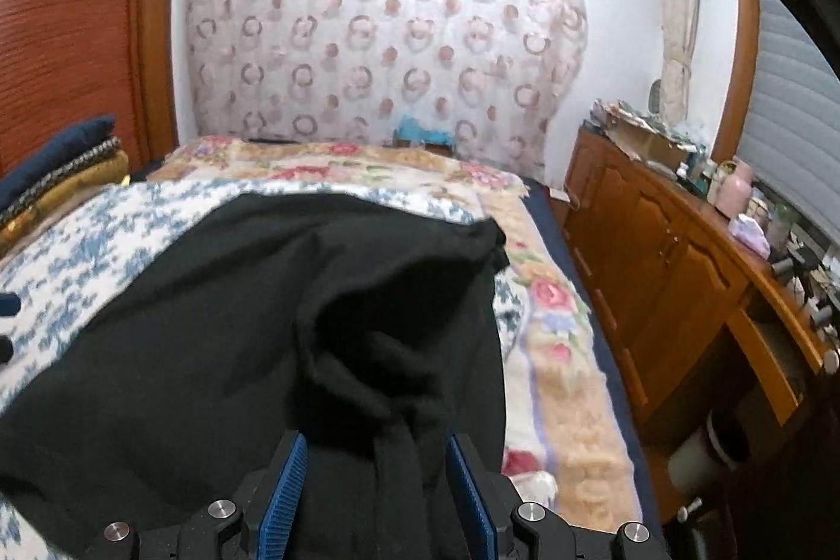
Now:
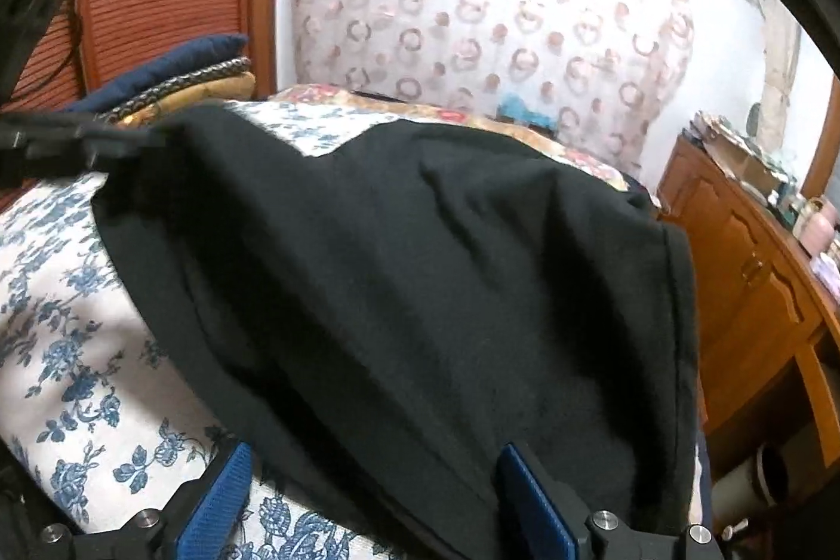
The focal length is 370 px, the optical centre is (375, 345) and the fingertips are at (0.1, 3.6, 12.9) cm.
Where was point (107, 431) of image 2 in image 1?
[15, 548]
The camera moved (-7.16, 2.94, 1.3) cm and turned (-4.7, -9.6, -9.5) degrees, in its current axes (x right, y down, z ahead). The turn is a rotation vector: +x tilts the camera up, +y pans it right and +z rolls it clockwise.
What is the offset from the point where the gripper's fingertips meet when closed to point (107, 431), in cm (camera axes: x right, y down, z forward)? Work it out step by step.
Match in image 1: (15, 548)
Lens distortion: too large to triangulate
Depth by eye ≈ 12.2 cm
Right of the camera ≈ -11.3 cm
Down from the camera ≈ 3.6 cm
Offset = (right, down, depth) − fingertips = (-11.3, 3.6, 12.2) − (0.1, 3.6, 12.9) = (-11.4, 0.0, -0.7) cm
Between the fingers? no
